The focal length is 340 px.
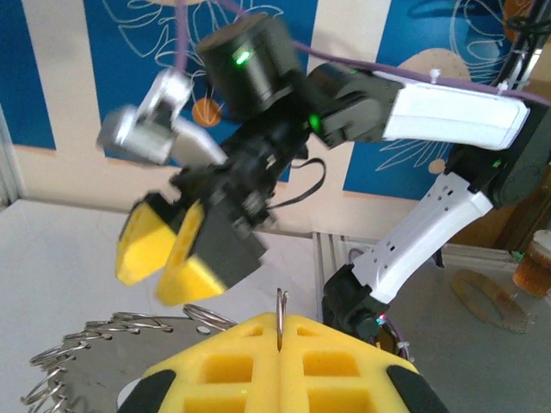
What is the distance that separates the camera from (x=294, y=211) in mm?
807

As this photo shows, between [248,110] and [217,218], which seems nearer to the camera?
[217,218]

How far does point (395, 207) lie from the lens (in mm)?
787

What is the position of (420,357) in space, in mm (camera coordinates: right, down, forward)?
(244, 256, 568)

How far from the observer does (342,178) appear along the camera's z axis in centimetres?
75.6

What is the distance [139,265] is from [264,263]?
18.25 inches

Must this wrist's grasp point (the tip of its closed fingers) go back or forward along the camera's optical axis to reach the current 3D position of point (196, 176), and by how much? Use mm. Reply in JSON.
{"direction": "forward", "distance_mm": 151}

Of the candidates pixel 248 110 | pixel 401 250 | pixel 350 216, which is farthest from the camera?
pixel 350 216

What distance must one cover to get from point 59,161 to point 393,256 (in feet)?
2.46

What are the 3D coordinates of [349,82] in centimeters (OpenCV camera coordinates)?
(6.1, -10.3, 27.9)

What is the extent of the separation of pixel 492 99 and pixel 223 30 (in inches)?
10.82

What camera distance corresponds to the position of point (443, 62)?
62.3 centimetres

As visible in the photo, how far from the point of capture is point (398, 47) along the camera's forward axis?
2.014 feet

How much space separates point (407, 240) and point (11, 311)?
622 millimetres

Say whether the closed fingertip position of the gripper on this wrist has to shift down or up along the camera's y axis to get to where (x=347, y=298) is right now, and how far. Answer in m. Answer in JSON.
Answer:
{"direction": "down", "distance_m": 0.098}

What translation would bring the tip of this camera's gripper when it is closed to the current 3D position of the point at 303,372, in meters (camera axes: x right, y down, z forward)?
(0.004, -0.003, -0.030)

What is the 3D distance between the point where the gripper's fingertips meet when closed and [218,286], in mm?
122

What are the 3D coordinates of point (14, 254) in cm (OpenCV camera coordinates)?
(-50.6, 9.3, 64.8)

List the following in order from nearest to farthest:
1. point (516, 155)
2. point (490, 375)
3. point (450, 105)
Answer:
1. point (450, 105)
2. point (516, 155)
3. point (490, 375)

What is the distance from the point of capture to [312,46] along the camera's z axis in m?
0.62

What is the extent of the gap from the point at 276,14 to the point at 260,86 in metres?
0.42

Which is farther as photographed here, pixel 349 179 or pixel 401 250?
pixel 349 179

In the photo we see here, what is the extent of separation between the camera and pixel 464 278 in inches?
29.43

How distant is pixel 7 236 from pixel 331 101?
0.74 metres

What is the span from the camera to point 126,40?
633 millimetres

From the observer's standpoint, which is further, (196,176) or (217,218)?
(196,176)

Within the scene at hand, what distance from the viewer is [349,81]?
28.0cm
